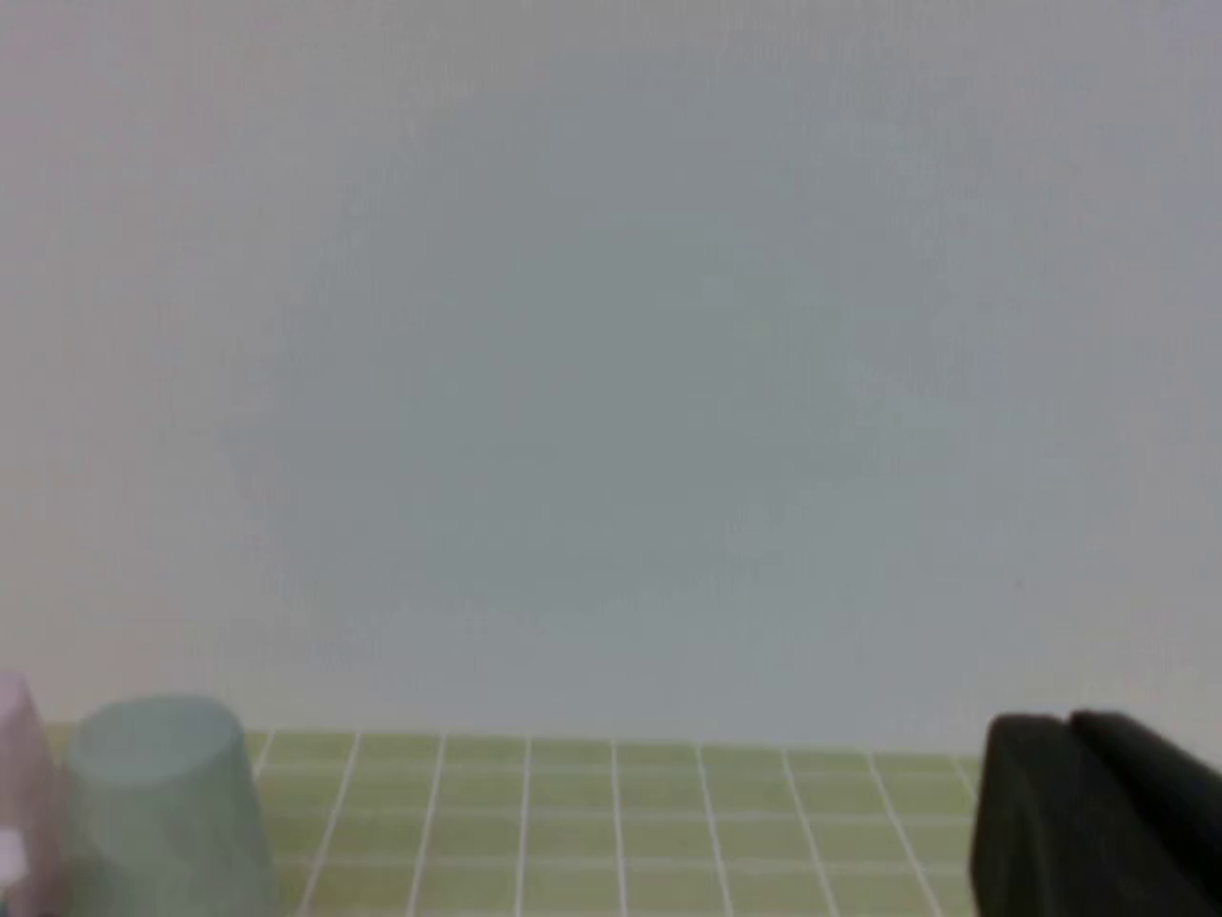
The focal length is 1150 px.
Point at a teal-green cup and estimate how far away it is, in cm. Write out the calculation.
Location: (168, 809)
Endpoints: (69, 810), (258, 803)
Apparent size = √((258 - 69)² + (810 - 803)²) = 189 px
Real size ≈ 6.3 cm
Distance from the camera = focal length · real size / apparent size = 1150 · 6.3 / 189 = 38.3 cm
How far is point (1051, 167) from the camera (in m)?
0.564
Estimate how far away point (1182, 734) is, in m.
0.687
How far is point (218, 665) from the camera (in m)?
0.667
